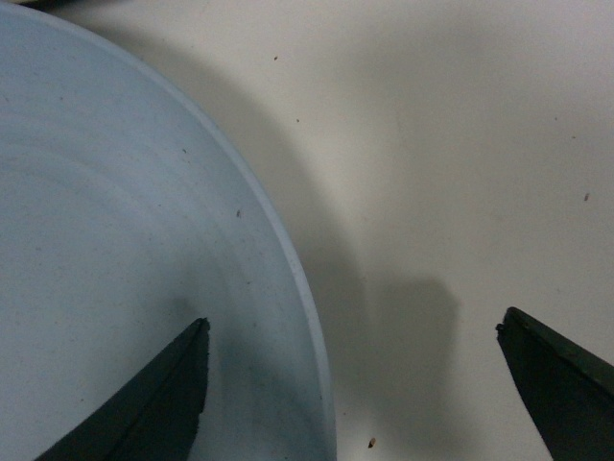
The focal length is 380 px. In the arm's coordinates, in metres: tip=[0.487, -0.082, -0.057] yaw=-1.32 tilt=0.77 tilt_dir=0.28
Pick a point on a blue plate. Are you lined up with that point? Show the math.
Blue plate: at (126, 288)
Spot straight below the gripper: (335, 321)
Offset right in the image ≈ -0.059 m
Offset up in the image ≈ 0.008 m
Image right, in the arm's axes = (cos(yaw), sin(yaw)) = (cos(-1.32), sin(-1.32)) = (0.248, -0.969)
Image up, in the arm's axes = (-sin(yaw), cos(yaw)) = (0.969, 0.248)
Move = offset right * image right + offset up * image up = -0.059 * (0.248, -0.969) + 0.008 * (0.969, 0.248) = (-0.007, 0.059) m
Goal = tip + move = (0.487, -0.082) + (-0.007, 0.059) = (0.480, -0.023) m
Length of the move = sqrt((-0.007)^2 + 0.059^2) = 0.059 m
Lined up (within 0.02 m)? 0.059 >= 0.02, so no
